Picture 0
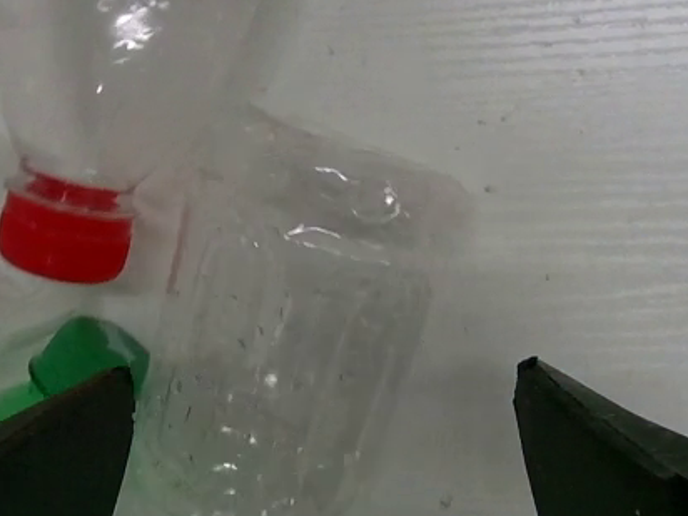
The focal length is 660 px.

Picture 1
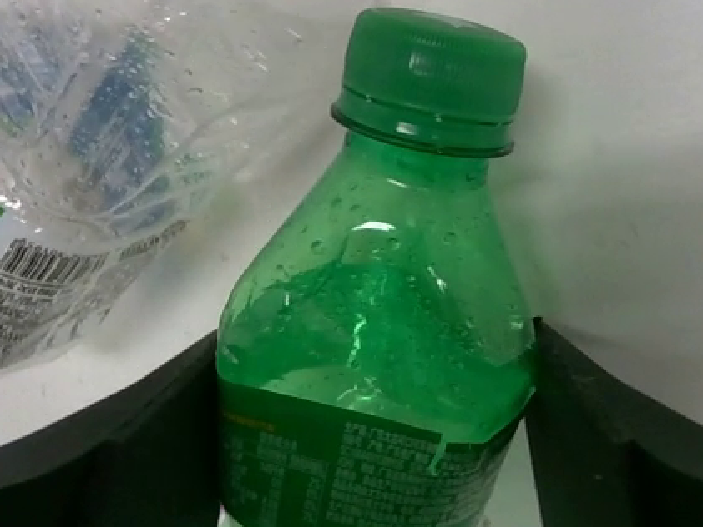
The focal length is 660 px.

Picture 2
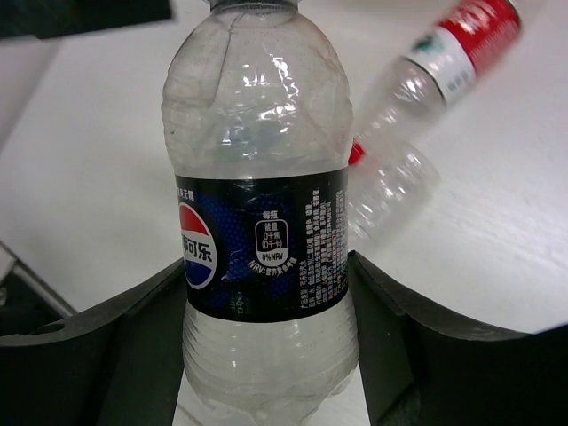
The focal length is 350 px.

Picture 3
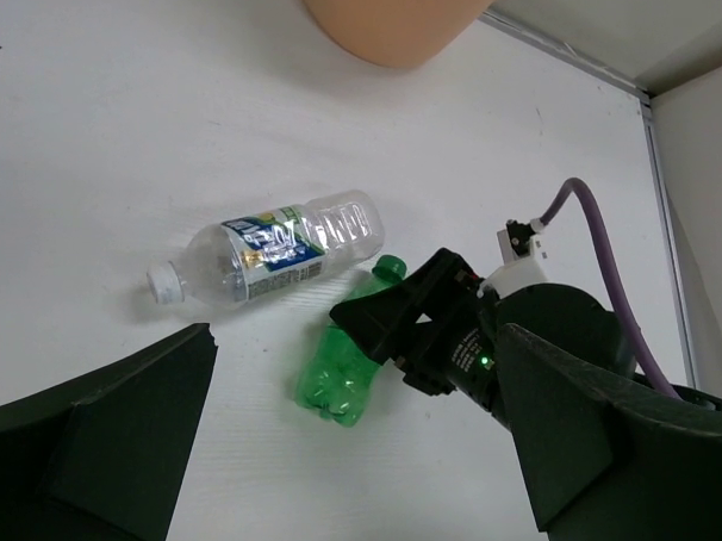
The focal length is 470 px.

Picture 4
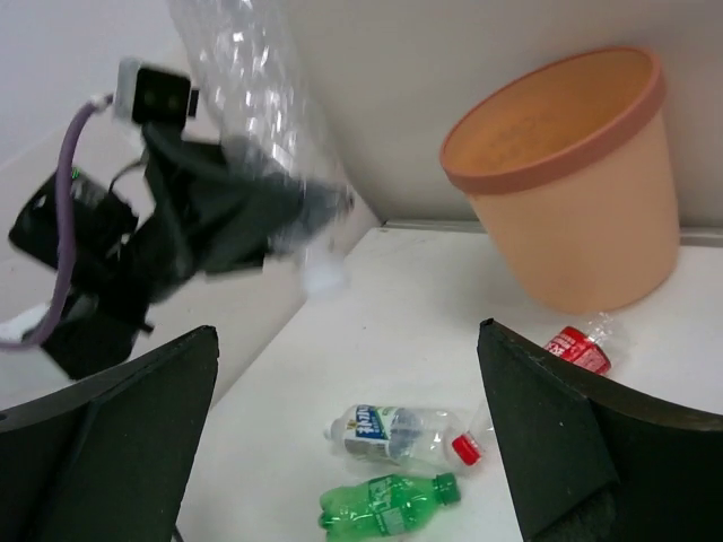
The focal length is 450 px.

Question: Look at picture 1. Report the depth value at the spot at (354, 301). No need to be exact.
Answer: It's about 4 inches away.

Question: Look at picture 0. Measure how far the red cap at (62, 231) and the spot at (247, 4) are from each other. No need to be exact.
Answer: About 3 inches apart.

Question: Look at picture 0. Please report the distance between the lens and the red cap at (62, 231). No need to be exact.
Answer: Somewhere near 6 inches.

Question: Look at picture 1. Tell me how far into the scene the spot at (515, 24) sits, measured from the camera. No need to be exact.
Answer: That's 5 inches.

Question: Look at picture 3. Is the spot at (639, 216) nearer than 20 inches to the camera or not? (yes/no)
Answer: No.

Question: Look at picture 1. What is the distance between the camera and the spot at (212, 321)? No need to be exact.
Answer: That's 8 inches.

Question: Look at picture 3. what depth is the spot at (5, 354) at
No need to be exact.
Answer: Somewhere near 13 inches.

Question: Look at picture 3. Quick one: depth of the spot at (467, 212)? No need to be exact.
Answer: Estimated at 22 inches.

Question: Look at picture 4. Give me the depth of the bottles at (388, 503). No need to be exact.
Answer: I'd estimate 19 inches.

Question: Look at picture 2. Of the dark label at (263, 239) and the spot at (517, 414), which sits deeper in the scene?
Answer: The dark label at (263, 239) is the farther one.

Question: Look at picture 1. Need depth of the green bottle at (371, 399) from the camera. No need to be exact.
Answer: I'd estimate 4 inches.

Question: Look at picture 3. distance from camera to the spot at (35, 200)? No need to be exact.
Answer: I'd say 14 inches.

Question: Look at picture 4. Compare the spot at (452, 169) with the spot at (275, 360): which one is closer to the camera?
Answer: Pretty sure it's the spot at (452, 169).

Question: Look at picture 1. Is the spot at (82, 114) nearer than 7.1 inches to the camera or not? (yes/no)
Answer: Yes.

